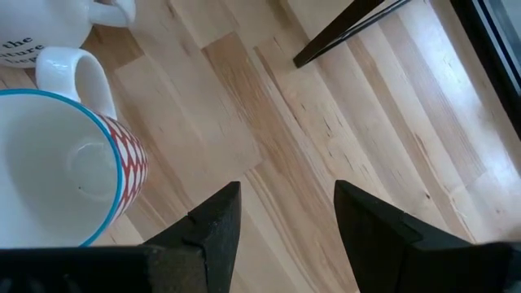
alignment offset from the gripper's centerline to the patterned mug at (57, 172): Left 17.8 centimetres; down 3.7 centimetres.
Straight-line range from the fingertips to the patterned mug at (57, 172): 20.4 centimetres.
